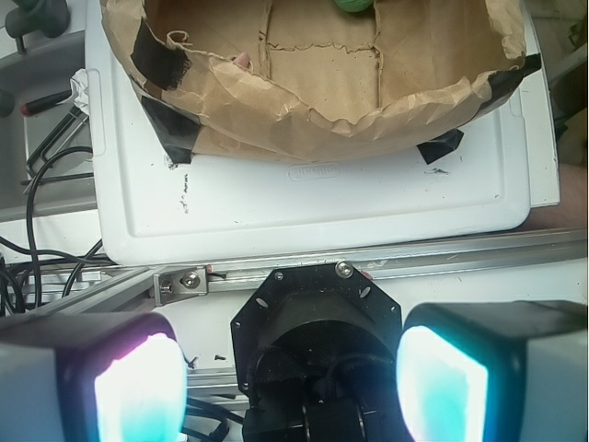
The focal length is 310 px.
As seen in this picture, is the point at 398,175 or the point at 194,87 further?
the point at 398,175

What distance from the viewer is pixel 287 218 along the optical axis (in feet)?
0.938

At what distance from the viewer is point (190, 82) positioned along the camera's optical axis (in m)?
0.163

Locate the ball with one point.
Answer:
[352,5]

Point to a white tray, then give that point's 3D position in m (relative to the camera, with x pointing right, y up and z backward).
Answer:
[322,207], at (0.040, 0.016, -0.285)

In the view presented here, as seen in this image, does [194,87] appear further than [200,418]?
No

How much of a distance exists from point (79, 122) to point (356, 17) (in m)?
0.323

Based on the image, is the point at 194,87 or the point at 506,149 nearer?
the point at 194,87

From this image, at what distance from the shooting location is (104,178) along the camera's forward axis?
0.944ft

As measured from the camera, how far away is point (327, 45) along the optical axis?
0.278 m

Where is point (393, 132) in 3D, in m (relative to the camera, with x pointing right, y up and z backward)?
(0.061, 0.050, -0.160)

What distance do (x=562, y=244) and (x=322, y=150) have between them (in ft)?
0.938

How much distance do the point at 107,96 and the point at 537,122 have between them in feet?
1.413

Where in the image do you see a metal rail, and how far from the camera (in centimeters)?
[414,253], 28.2 centimeters

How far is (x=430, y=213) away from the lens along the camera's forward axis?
28.1cm

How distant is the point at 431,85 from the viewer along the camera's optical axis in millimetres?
274

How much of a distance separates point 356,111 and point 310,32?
0.086m

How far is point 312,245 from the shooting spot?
285 millimetres

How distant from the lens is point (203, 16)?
0.276 m

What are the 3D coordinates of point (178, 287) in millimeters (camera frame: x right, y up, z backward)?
(-94, -58, -279)
